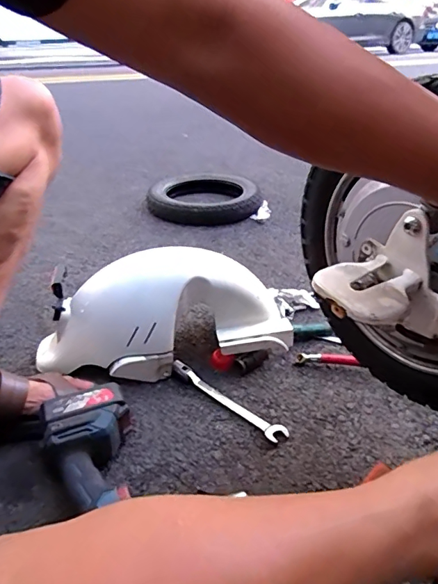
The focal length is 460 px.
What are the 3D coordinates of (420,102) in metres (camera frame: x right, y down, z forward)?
(0.129, -0.122, 0.295)

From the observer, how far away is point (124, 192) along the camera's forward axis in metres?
1.621

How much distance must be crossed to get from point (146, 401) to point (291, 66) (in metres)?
0.555

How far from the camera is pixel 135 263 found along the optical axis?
2.492 ft

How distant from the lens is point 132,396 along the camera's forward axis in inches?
28.65

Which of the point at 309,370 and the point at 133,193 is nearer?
the point at 309,370

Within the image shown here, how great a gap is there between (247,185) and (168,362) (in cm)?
86.2

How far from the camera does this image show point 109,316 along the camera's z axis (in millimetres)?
748

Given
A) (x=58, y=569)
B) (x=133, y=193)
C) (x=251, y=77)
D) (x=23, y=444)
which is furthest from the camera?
(x=133, y=193)

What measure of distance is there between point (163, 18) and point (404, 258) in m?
0.296

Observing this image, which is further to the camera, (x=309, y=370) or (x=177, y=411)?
(x=309, y=370)

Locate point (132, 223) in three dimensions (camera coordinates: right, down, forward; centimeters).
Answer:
(-24.9, -19.7, 131.8)

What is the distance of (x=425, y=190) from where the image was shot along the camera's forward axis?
32.1 centimetres

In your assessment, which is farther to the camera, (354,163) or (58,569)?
(354,163)

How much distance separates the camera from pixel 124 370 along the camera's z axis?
29.14 inches

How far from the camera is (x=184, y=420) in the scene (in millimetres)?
688

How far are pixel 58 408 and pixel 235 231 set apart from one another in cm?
80.1

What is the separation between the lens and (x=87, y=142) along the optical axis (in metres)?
1.713

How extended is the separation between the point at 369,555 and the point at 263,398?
511 millimetres

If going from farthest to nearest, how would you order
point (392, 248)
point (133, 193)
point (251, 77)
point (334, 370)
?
point (133, 193) → point (334, 370) → point (392, 248) → point (251, 77)

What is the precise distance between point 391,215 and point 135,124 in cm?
159.3

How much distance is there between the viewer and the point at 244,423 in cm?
67.8

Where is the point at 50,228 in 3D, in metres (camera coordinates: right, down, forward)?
(-0.479, -0.181, 1.304)
